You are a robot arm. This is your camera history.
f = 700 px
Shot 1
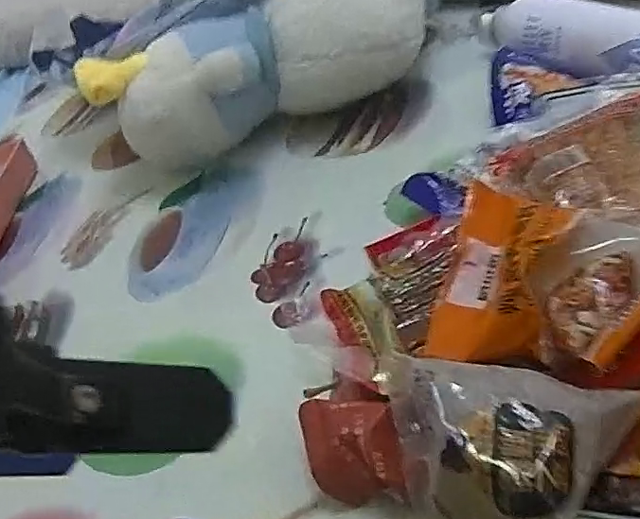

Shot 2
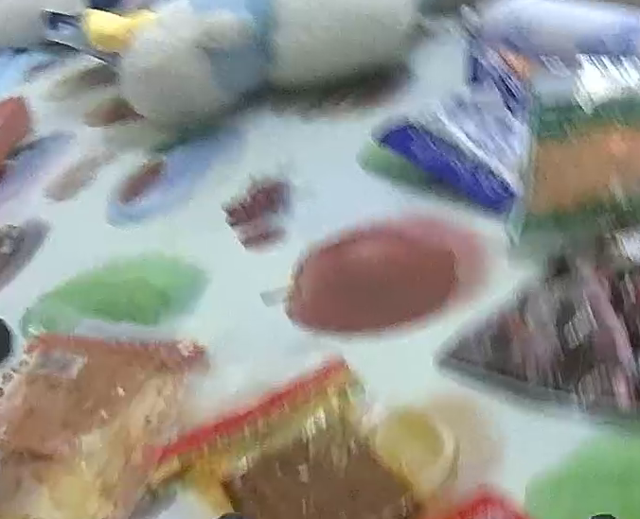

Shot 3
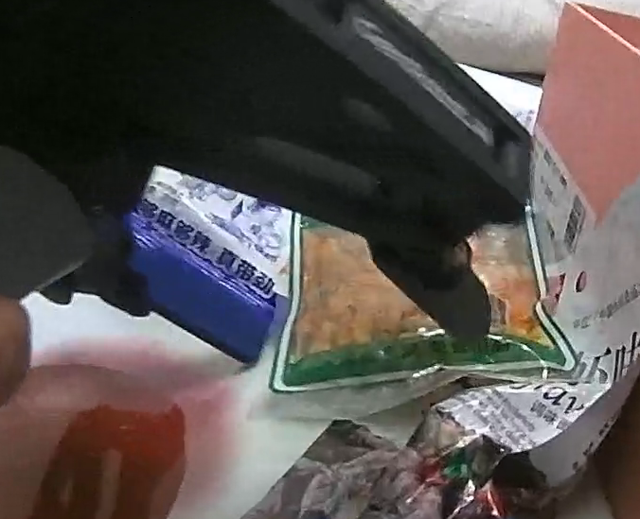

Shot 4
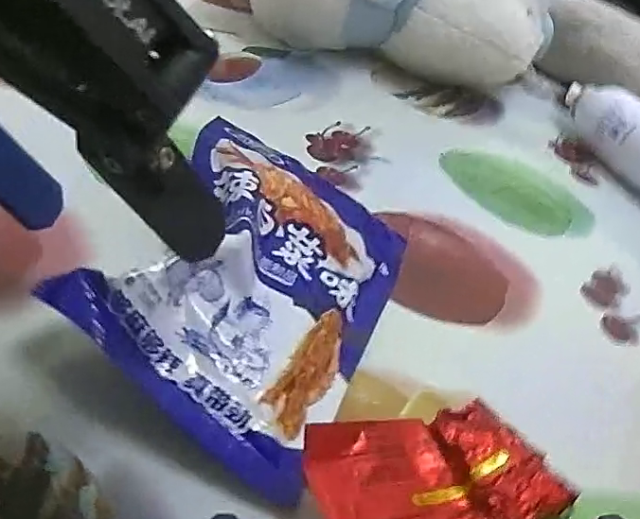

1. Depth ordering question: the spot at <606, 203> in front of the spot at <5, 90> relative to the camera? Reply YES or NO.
NO.
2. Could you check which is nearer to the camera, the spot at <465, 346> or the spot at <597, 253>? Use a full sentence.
The spot at <465, 346> and the spot at <597, 253> differ in depth, and the closer of them is the spot at <465, 346>.
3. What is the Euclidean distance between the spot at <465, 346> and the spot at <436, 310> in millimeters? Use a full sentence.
From the spot at <465, 346> to the spot at <436, 310> it is 23 mm.
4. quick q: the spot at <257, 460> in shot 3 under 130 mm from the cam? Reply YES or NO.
NO.
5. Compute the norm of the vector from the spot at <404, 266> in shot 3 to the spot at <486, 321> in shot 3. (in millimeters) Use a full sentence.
As the crow flies, the spot at <404, 266> in shot 3 to the spot at <486, 321> in shot 3 is 37 mm.
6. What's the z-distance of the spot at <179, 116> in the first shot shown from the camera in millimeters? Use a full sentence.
The spot at <179, 116> in the first shot shown lies at roughly 447 mm from the camera.
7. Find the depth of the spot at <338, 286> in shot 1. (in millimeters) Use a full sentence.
The depth at the spot at <338, 286> in shot 1 is 378 mm.
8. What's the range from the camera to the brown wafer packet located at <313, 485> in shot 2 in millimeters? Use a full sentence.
The estimated depth of the brown wafer packet located at <313, 485> in shot 2 from the camera is 239 mm.
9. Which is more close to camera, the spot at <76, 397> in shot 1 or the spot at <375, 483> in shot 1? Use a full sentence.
Comparing the spot at <76, 397> in shot 1 with the spot at <375, 483> in shot 1, the nearer to the camera is the spot at <76, 397> in shot 1.
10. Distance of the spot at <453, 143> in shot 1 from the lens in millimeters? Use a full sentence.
From the look of it, the spot at <453, 143> in shot 1 is 439 mm from the camera.
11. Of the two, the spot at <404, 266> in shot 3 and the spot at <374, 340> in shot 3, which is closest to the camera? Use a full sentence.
Of the two, the spot at <404, 266> in shot 3 and the spot at <374, 340> in shot 3, the one nearest the camera is the spot at <404, 266> in shot 3.
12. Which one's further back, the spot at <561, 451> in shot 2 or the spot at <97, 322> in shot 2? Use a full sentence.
For the spot at <561, 451> in shot 2 versus the spot at <97, 322> in shot 2, the deeper object is the spot at <97, 322> in shot 2.
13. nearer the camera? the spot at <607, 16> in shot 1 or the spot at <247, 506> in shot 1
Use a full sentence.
Of the spot at <607, 16> in shot 1 and the spot at <247, 506> in shot 1, the one in front from the camera's view is the spot at <247, 506> in shot 1.
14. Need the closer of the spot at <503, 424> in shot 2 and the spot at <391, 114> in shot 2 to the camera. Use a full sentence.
Between the spot at <503, 424> in shot 2 and the spot at <391, 114> in shot 2, the lens is nearest to the spot at <503, 424> in shot 2.
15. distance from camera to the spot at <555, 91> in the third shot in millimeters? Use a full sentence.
Seen from the camera, the spot at <555, 91> in the third shot lies at a depth of 287 mm.
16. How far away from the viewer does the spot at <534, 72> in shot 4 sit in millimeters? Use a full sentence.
The z-distance from the camera to the spot at <534, 72> in shot 4 is 630 mm.
